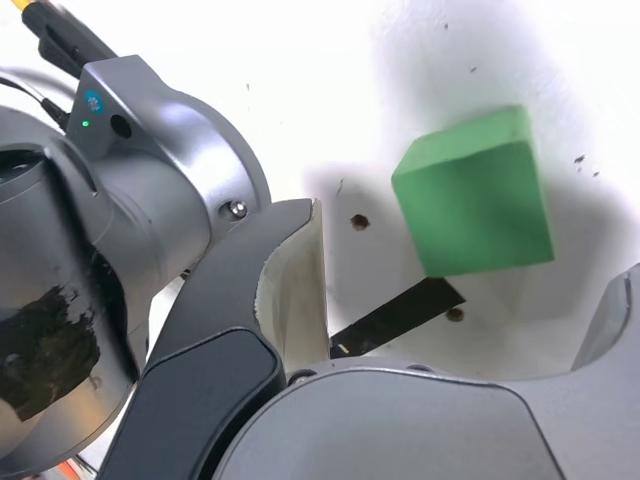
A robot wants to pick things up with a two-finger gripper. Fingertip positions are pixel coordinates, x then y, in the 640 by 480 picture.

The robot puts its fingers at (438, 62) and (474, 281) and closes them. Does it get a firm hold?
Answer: Yes

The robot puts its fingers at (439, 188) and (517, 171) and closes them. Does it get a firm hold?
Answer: No

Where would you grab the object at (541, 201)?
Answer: [[392, 203], [583, 150]]

